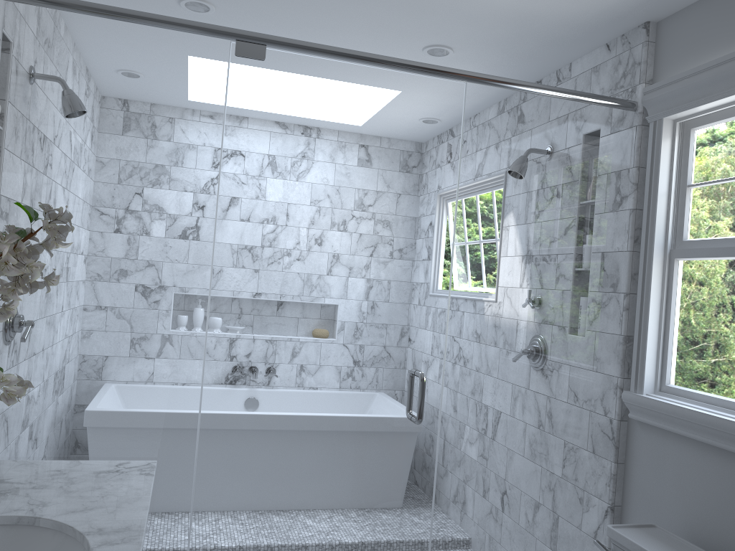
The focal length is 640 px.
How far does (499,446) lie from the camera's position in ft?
16.7

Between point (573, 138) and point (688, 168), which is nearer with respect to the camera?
point (688, 168)

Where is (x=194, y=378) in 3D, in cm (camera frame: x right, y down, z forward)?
(-158, 94, 582)

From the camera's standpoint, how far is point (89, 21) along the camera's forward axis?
6.08 metres

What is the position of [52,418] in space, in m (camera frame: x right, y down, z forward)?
(-2.50, 1.14, 5.05)

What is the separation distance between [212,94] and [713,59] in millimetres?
5713

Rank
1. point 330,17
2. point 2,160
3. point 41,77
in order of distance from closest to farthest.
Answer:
point 330,17, point 2,160, point 41,77

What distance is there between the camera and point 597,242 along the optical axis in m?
5.69

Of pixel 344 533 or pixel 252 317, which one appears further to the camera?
pixel 252 317

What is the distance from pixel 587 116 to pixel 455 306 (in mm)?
2333

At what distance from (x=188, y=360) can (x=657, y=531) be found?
460 centimetres

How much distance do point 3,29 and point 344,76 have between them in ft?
10.0

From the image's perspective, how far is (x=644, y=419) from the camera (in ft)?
7.54

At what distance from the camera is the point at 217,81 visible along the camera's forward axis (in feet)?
23.0

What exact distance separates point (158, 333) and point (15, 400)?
4602 millimetres

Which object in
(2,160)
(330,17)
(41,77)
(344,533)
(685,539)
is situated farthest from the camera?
(41,77)

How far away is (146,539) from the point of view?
14.5 feet

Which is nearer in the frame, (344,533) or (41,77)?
(344,533)

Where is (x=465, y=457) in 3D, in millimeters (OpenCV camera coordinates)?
(814, 1511, 5287)

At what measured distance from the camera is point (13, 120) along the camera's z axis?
5.17m

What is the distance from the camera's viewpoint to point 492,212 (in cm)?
648

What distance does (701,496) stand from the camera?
2063 millimetres

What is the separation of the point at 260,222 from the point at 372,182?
4.49 ft
